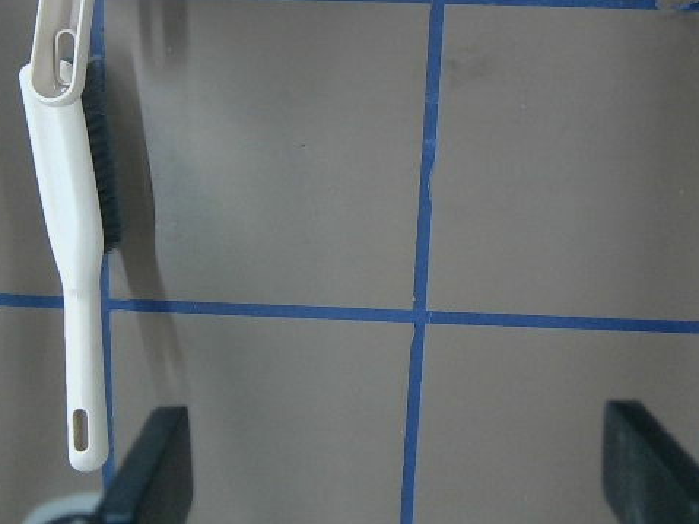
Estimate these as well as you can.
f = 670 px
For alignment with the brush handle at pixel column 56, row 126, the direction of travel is left.
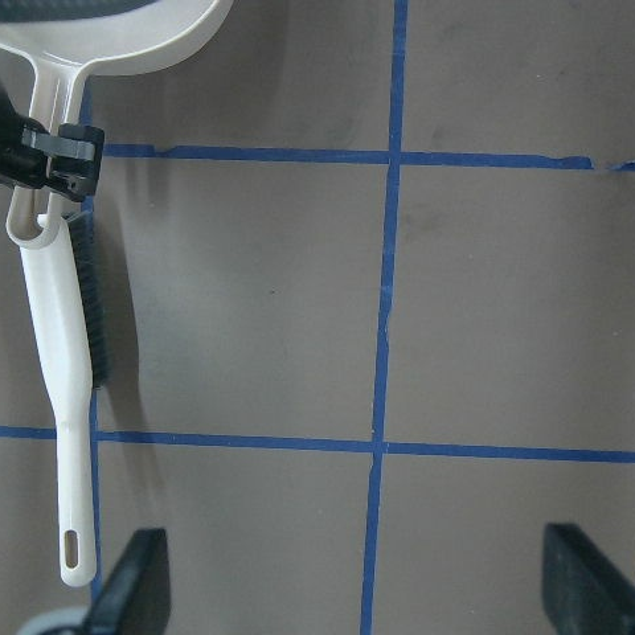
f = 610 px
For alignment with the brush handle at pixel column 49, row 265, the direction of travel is left.
